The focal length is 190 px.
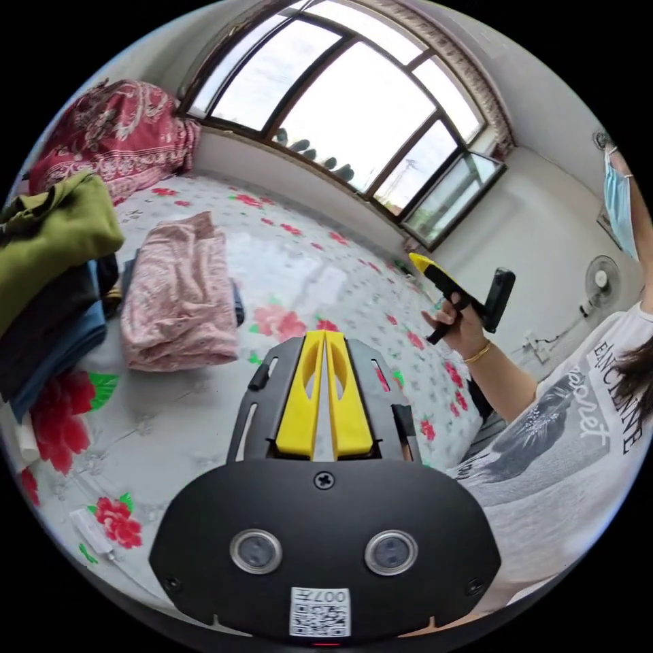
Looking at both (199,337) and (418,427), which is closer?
(199,337)

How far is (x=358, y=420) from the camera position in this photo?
70mm

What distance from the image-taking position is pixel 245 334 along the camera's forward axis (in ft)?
1.26

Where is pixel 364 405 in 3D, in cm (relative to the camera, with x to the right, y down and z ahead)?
(1.5, 3.0, 7.7)

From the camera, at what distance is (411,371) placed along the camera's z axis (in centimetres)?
65.7

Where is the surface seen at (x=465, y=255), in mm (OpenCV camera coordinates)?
(1395, -790, 1576)

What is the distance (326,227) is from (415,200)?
113.5 centimetres

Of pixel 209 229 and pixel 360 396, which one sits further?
pixel 209 229

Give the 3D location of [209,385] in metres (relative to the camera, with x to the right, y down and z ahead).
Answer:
(-0.198, 0.087, 0.274)

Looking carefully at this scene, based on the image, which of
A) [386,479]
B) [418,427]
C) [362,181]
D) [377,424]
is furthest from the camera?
[362,181]

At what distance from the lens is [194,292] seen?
0.23 metres

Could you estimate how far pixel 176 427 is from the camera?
202 mm

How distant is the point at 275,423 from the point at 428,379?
77.6 centimetres

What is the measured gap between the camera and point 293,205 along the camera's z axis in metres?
1.35

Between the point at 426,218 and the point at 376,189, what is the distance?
0.63 metres

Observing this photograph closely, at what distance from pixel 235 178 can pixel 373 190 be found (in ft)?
4.21

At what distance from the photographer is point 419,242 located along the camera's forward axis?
1.77m

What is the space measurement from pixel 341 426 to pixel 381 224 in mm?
2069

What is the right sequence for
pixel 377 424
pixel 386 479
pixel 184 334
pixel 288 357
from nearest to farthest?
pixel 386 479
pixel 377 424
pixel 288 357
pixel 184 334

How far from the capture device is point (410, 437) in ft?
0.21

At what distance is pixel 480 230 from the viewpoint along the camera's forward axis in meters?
1.40

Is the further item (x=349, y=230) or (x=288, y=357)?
(x=349, y=230)

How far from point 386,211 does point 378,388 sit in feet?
7.33
